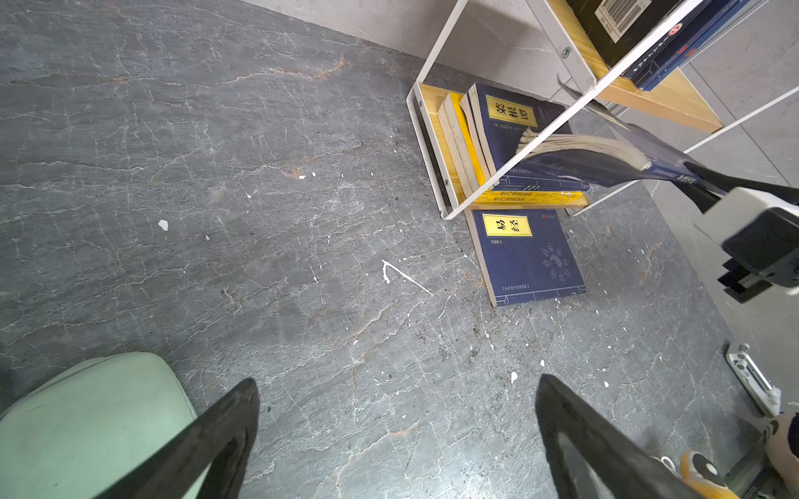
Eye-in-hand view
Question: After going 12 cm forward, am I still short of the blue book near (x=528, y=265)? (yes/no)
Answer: yes

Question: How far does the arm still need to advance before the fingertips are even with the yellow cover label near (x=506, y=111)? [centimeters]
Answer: ~33.5 cm

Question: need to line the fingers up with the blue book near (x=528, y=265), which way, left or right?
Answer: right

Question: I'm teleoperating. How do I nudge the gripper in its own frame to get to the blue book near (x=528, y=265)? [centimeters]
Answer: 18.7 cm right / 12.4 cm down / 27.3 cm forward

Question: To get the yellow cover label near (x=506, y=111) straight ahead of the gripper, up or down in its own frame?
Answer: up

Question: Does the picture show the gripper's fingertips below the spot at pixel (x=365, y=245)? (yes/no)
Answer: yes

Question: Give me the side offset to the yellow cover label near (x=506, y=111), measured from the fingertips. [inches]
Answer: 5.7 in right

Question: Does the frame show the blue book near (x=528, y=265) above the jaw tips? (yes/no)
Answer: yes

